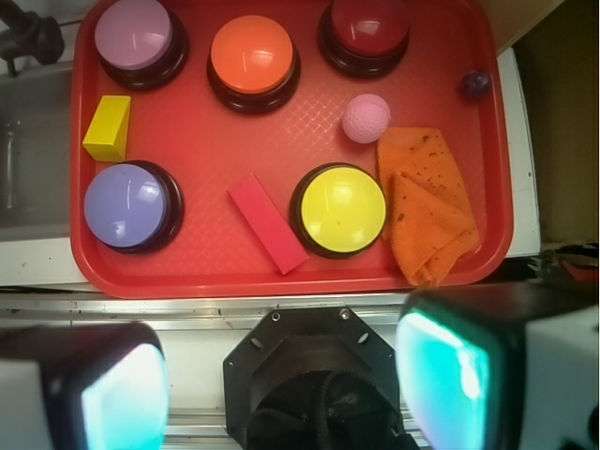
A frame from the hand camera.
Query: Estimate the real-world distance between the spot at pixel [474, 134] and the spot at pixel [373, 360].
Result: 23.3 cm
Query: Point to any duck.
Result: I don't see any duck in this image.
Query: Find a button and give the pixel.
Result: [133, 37]
